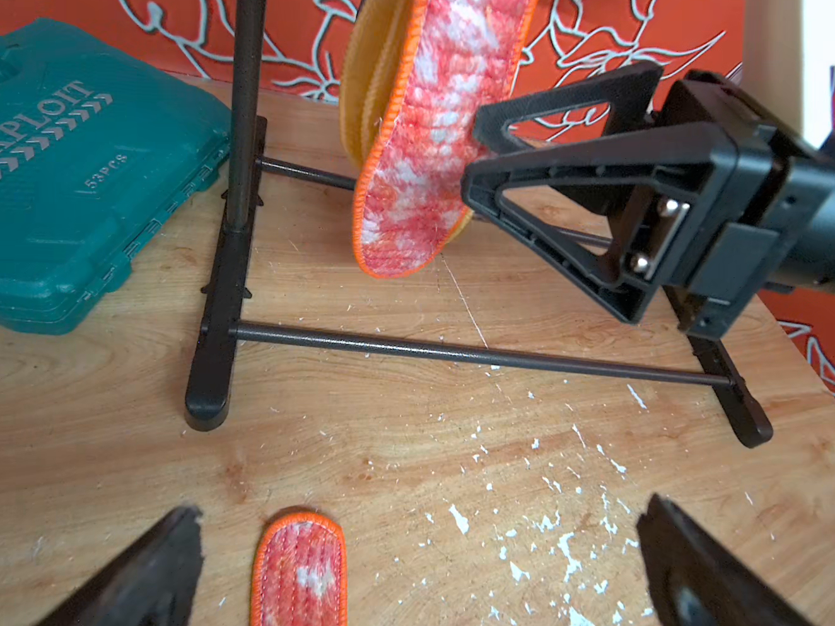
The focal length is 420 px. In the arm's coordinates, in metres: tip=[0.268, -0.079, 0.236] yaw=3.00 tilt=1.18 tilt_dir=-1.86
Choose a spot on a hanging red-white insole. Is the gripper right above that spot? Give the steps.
Hanging red-white insole: pixel (422, 116)
Going straight down, the gripper lands at: (284, 607)
Gap right in the image: about 0.007 m
Gap up in the image: about 0.158 m
Image right, in the arm's axes = (cos(yaw), sin(yaw)) = (cos(3.00), sin(3.00)) = (-0.990, 0.141)
Image up, in the arm's axes = (-sin(yaw), cos(yaw)) = (-0.141, -0.990)
Move = gap right * image right + gap up * image up = 0.007 * (-0.990, 0.141) + 0.158 * (-0.141, -0.990) = (-0.029, -0.155) m
New position = tip + move = (0.268, -0.079) + (-0.029, -0.155) = (0.239, -0.234) m
Length of the move = sqrt((-0.029)^2 + (-0.155)^2) = 0.158 m
Lined up (within 0.02 m)? 0.158 >= 0.02, so no
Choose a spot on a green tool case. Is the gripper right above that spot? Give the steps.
Green tool case: pixel (9, 183)
Going straight down, the gripper lands at: (284, 607)
Gap right in the image: about -0.225 m
Gap up in the image: about 0.210 m
Image right, in the arm's axes = (cos(yaw), sin(yaw)) = (cos(3.00), sin(3.00)) = (-0.990, 0.141)
Image up, in the arm's axes = (-sin(yaw), cos(yaw)) = (-0.141, -0.990)
Move = gap right * image right + gap up * image up = -0.225 * (-0.990, 0.141) + 0.210 * (-0.141, -0.990) = (0.193, -0.240) m
New position = tip + move = (0.268, -0.079) + (0.193, -0.240) = (0.461, -0.319) m
Length of the move = sqrt(0.193^2 + (-0.240)^2) = 0.308 m
Lined up (within 0.02 m)? 0.308 >= 0.02, so no
